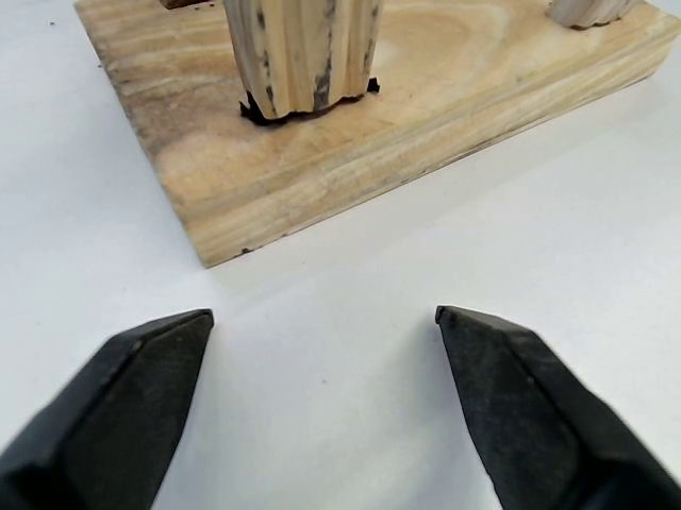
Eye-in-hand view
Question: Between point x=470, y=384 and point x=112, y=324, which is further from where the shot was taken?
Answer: point x=112, y=324

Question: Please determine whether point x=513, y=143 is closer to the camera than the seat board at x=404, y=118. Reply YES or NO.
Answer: NO

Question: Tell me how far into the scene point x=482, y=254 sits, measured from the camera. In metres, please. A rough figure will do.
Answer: 0.12 m

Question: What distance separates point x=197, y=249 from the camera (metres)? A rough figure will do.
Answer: 0.10 m

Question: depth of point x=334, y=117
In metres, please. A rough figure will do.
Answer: 0.11 m

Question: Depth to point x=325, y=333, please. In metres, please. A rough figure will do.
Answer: 0.10 m

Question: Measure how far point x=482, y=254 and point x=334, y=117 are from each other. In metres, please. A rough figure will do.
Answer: 0.07 m

